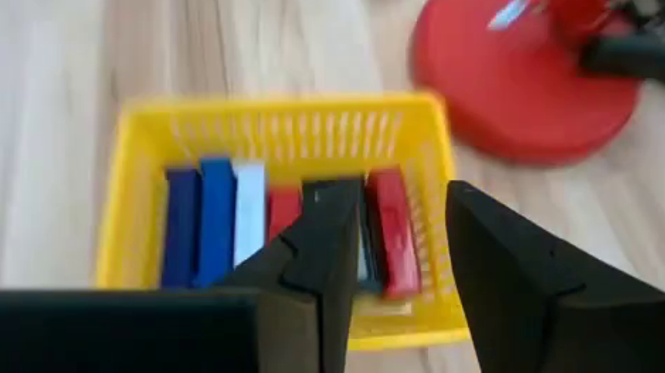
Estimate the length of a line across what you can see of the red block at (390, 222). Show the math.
Real size ≈ 6.0 cm
Opposite edges: (382, 171), (402, 297)
Size in the image = sqrt((402 - 382)^2 + (297 - 171)^2) = 128 px
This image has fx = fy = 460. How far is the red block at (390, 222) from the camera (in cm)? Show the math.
Distance from the camera = focal length * real size / size in the image = 460 * 6.0 / 128 = 21.6 cm
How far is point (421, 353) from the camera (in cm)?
22.9
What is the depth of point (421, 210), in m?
0.237
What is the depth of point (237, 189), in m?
0.223
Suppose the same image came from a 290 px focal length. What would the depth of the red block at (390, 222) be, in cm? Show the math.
Distance from the camera = focal length * real size / size in the image = 290 * 6.0 / 128 = 13.6 cm
